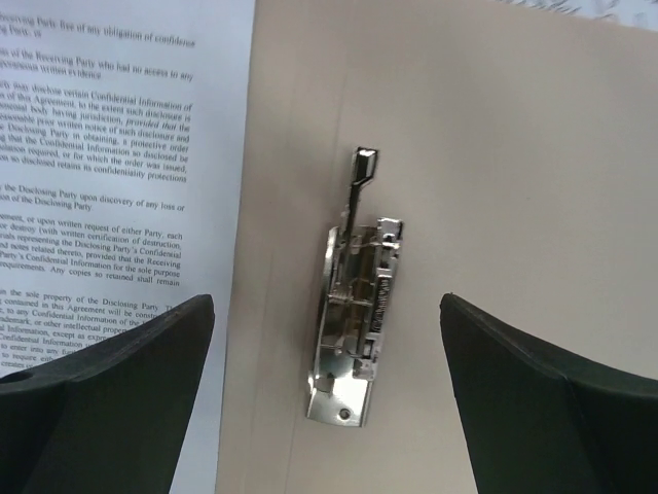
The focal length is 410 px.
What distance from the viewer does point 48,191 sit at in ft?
0.574

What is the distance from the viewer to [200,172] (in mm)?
176

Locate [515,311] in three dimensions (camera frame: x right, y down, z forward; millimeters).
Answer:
(90, 29, 195)

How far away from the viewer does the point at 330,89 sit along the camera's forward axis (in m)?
0.173

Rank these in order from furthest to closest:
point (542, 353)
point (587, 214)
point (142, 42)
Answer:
point (587, 214)
point (142, 42)
point (542, 353)

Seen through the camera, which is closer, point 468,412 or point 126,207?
point 468,412

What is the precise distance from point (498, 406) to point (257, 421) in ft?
0.440

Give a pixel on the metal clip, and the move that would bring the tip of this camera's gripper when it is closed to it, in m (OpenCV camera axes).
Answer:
[355,329], offset (0.013, 0.015, 0.027)

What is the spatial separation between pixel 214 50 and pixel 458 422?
20.8cm

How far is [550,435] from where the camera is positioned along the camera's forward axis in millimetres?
74

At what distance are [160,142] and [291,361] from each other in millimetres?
115

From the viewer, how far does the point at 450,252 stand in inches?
7.40

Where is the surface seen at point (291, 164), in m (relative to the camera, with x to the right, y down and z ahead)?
(-0.017, -0.038, 0.178)

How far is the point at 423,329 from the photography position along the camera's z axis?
194mm

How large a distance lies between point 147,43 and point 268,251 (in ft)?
0.330

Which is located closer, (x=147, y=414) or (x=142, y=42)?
(x=147, y=414)

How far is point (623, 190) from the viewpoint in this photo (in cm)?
18.7

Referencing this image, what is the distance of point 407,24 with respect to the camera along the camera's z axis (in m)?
0.171
